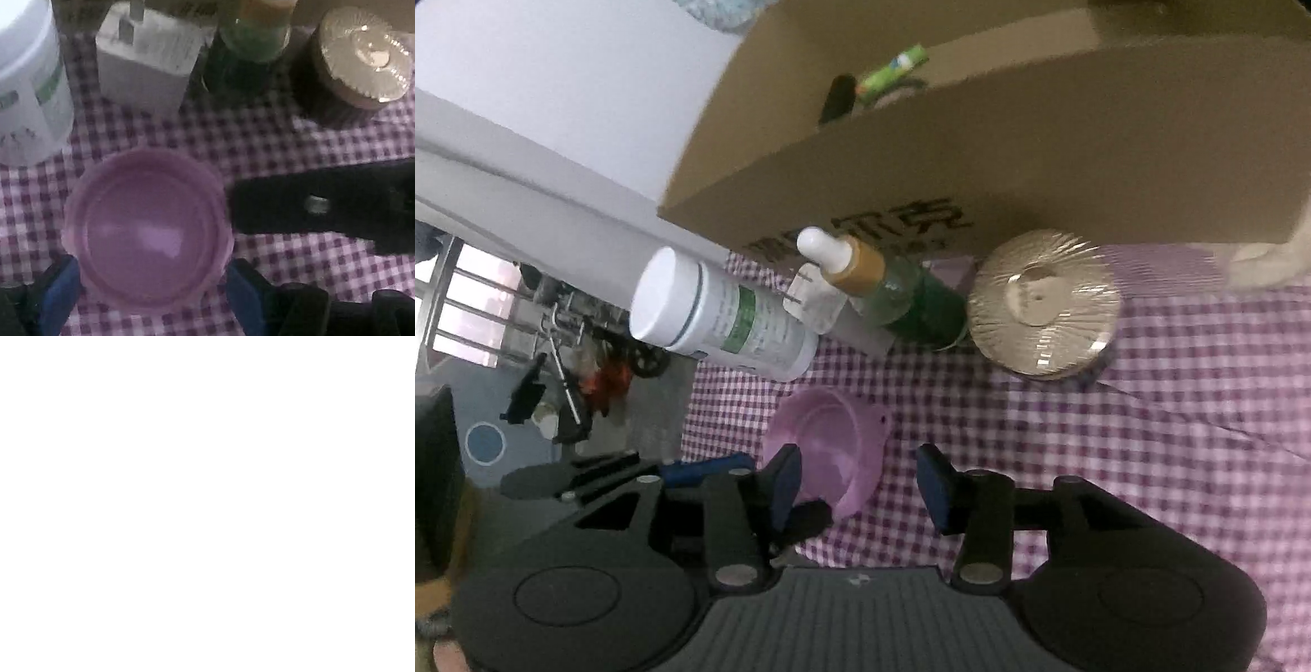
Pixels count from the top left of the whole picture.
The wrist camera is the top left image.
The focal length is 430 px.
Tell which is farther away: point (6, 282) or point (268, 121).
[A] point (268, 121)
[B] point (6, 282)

A

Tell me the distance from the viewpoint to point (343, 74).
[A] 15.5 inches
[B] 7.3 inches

B

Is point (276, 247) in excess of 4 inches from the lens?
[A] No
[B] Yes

B

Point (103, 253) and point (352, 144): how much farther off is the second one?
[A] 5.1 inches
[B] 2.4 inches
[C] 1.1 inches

B

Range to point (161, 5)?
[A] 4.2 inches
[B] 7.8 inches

B

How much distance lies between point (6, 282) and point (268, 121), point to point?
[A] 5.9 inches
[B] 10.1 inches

A

